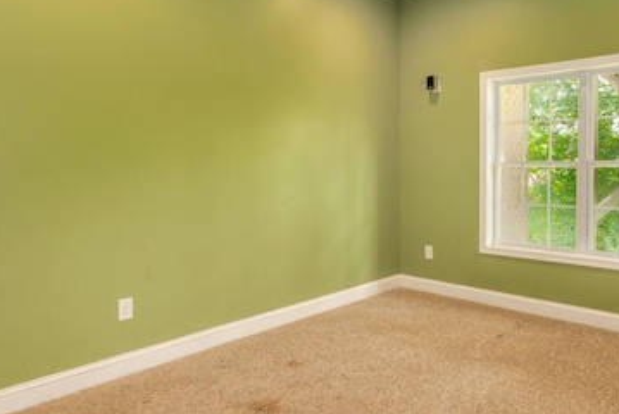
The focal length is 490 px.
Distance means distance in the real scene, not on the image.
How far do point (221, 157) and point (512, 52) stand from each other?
2446 mm

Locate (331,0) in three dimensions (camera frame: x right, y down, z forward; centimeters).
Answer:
(19, -169, 389)

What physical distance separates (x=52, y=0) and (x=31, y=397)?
1.99 m

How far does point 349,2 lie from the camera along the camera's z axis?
403cm

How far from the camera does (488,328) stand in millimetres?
3447

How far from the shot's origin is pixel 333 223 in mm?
4047

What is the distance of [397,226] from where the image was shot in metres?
4.63

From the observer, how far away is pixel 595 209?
351 centimetres

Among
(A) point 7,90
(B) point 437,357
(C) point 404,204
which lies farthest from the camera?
(C) point 404,204

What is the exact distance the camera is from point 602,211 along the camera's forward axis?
137 inches

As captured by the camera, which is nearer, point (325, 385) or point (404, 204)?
point (325, 385)

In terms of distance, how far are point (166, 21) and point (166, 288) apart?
5.31 feet

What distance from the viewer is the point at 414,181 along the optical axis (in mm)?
4514

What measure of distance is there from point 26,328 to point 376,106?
3076mm

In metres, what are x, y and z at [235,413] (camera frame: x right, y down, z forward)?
(-0.34, 0.97, 2.43)

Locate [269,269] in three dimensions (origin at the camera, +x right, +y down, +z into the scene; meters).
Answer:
(-0.27, 0.45, 3.63)

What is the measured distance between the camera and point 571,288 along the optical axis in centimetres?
356

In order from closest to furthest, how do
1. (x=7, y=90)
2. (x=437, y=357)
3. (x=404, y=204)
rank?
(x=7, y=90), (x=437, y=357), (x=404, y=204)

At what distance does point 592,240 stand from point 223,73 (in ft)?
9.66

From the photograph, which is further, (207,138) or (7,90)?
(207,138)

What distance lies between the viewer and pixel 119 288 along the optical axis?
2894 millimetres

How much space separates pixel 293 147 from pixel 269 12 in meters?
0.99

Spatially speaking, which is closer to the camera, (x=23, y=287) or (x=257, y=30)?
(x=23, y=287)
